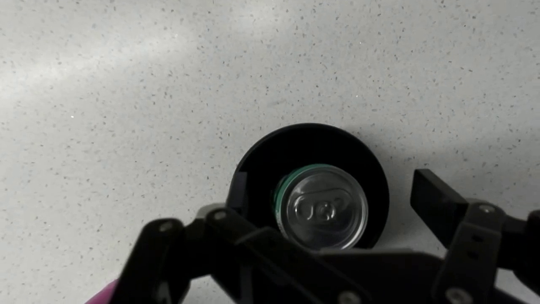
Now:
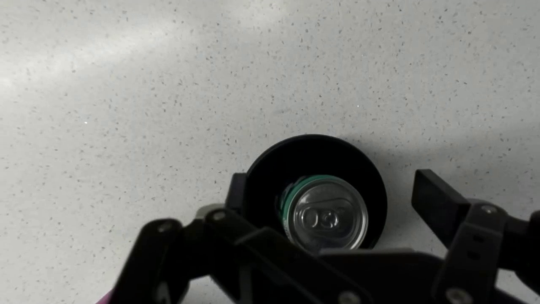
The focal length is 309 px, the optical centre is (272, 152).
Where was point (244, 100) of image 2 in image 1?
[237, 91]
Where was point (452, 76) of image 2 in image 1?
[456, 63]
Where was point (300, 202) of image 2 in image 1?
[294, 192]
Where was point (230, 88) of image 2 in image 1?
[222, 79]
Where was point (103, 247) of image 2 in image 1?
[90, 248]
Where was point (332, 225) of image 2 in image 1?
[329, 218]
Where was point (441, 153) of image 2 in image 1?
[447, 145]
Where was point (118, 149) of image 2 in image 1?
[106, 144]
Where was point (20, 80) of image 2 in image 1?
[5, 72]
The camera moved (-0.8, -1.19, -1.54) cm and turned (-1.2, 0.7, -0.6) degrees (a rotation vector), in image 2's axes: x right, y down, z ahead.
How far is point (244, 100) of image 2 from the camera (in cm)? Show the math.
Same point in image 1: (237, 91)
Lens distortion: small
Without the rotation = (237, 91) rotated by (1.2, -0.7, 0.6) degrees = (234, 84)
Parallax in y = 84 - 100 = -16 px
Pixels from centre = 84 - 152 = -68 px
Depth = (focal length · move down - pixels from centre · move ahead) / parallax = (309 · (-1.19) - (-68) · (-1.54)) / (-16) = (-367.71 - 104.72) / (-16) = -472.43 / (-16) = 29.5 cm
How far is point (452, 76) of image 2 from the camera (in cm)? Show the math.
Same point in image 1: (456, 63)
Lens distortion: small
Without the rotation = (456, 63) rotated by (1.2, -0.7, 0.6) degrees = (453, 59)
Parallax in y = 59 - 76 = -17 px
Pixels from centre = 59 - 152 = -93 px
Depth = (focal length · move down - pixels from centre · move ahead) / parallax = (309 · (-1.19) - (-93) · (-1.54)) / (-17) = (-367.71 - 143.22) / (-17) = -510.93 / (-17) = 30.1 cm
